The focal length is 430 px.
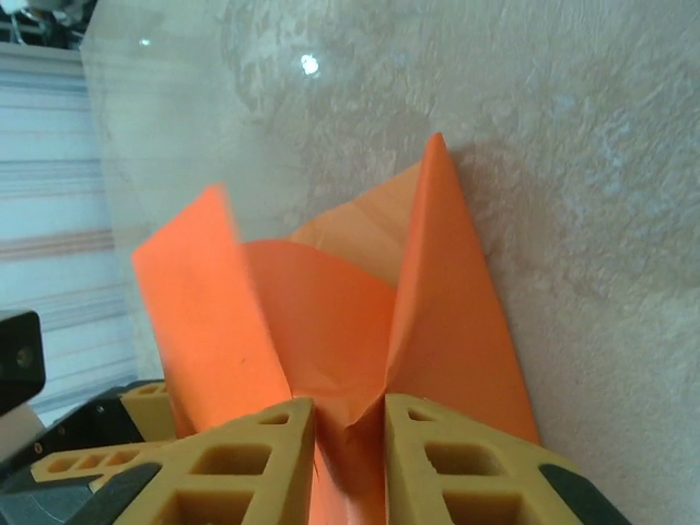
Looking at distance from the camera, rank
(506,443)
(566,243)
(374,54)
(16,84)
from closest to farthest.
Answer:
(506,443), (566,243), (374,54), (16,84)

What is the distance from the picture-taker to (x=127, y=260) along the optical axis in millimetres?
575

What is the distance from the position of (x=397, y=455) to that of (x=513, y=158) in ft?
0.299

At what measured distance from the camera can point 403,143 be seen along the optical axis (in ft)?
0.515

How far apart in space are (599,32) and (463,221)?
0.189ft

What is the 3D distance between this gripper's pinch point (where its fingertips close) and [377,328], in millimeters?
48

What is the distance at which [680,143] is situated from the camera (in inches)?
3.68

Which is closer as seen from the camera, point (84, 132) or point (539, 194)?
point (539, 194)

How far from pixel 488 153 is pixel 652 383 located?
7.5 cm

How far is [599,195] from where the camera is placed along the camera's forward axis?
10.8 cm

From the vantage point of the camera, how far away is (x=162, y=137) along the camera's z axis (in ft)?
1.217

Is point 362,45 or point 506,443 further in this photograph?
point 362,45

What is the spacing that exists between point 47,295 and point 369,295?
2.069ft

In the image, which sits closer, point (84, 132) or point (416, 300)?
point (416, 300)

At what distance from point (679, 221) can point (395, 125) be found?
94mm

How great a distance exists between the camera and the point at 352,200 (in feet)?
0.596

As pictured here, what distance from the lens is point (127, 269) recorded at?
1.922ft

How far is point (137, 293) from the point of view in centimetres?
55.8

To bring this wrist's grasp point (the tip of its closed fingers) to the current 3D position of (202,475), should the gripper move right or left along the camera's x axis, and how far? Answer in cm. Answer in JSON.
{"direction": "left", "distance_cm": 2.2}

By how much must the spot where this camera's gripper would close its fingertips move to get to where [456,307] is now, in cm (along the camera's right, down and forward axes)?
(3.0, -2.0, 2.8)

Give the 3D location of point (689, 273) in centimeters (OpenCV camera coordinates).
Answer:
(7.7, 0.3, 9.6)

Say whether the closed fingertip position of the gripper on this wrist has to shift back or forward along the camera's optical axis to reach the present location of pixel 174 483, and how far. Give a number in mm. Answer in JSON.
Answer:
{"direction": "back", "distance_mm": 34}

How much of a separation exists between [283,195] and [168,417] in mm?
132

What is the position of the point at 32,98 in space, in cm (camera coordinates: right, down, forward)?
(-43.0, -21.9, 58.3)

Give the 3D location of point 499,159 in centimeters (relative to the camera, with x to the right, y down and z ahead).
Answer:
(4.5, -3.0, 12.8)

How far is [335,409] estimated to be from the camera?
0.094m

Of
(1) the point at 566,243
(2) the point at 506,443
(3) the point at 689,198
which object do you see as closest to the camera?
(2) the point at 506,443
